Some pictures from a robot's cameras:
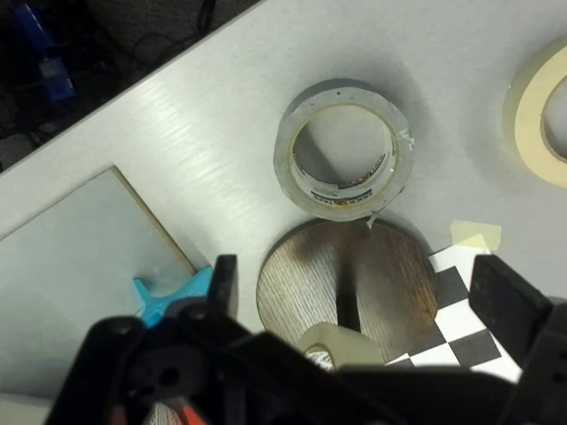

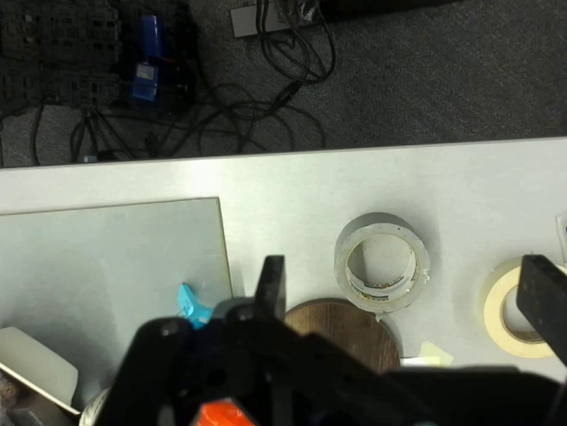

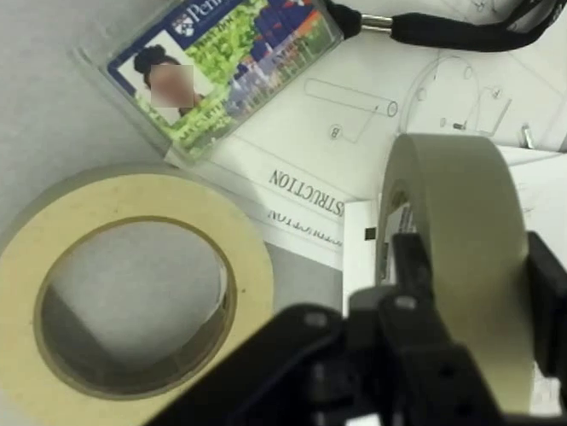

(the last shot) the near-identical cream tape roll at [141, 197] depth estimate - 0.263 m
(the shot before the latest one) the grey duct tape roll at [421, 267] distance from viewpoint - 0.458 m
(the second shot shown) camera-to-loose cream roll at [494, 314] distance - 0.484 m
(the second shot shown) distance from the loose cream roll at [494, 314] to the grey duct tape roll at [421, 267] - 0.114 m
